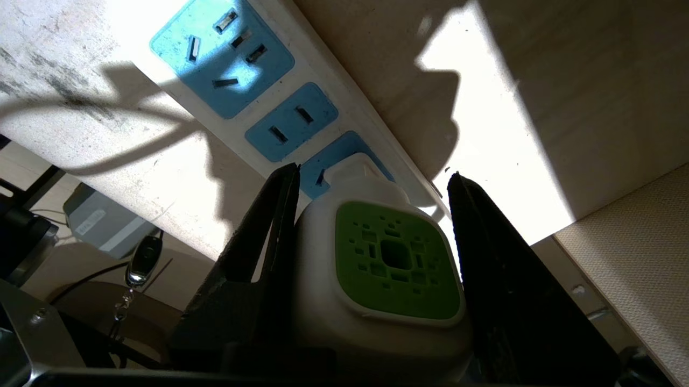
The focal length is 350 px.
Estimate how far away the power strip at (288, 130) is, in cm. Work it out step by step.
Real span ~ 5.2 cm
Endpoints: (255, 168), (343, 69)
Apparent span = sqrt((343 - 255)**2 + (168 - 69)**2) = 132 px
Distance = focal length * real span / apparent span = 350 * 5.2 / 132 = 13.8 cm
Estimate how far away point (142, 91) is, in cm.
14.8
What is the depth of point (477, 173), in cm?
19.7
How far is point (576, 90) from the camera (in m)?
0.173
